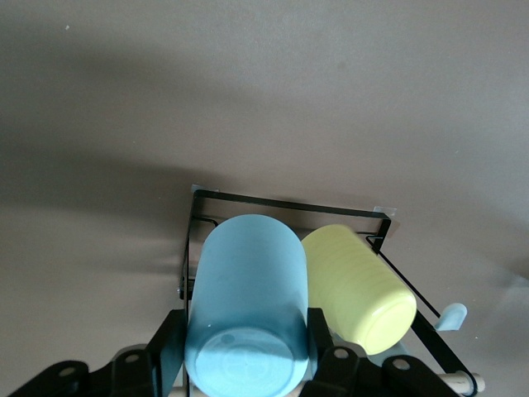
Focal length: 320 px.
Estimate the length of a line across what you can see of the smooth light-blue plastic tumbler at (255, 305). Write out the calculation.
Physical size ≈ 5.6 cm
Endpoints: (191, 305), (307, 305)
Size in the image = 307 - 191 = 116 px
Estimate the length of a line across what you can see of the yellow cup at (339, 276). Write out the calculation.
Physical size ≈ 10.4 cm
Endpoints: (303, 239), (399, 338)
Size in the image = √((399 - 303)² + (338 - 239)²) = 138 px
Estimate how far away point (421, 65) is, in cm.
31.5
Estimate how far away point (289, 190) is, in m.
0.345
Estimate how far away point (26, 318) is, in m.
0.341
